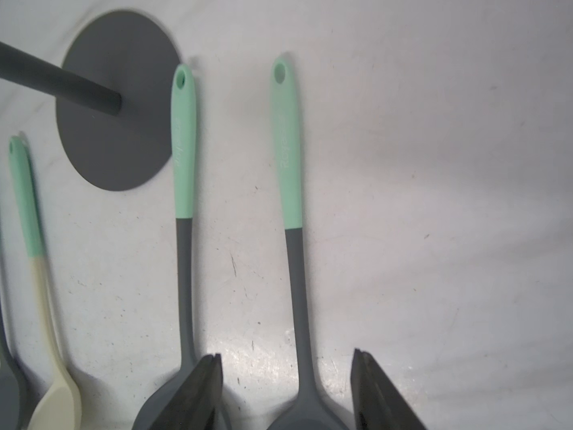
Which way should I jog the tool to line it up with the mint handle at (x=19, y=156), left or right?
Left, as far as I can tell.
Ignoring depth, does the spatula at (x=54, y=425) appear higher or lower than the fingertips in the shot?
The spatula at (x=54, y=425) is lower in the shot.
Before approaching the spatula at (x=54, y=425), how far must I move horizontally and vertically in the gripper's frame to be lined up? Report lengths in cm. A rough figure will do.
Shift 21 cm left and 19 cm down.
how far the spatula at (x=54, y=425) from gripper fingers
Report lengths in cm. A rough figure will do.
It measures 30 cm.
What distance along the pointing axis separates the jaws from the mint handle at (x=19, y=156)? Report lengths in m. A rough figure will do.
Around 0.20 m forward.
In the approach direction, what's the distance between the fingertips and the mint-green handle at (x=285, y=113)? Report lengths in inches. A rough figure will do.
5 in along the approach axis.
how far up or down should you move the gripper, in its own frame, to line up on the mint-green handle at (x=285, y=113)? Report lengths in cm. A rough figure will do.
Go 6 cm up.
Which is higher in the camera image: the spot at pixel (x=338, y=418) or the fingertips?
In the camera image, the fingertips appear higher than the spot at pixel (x=338, y=418).
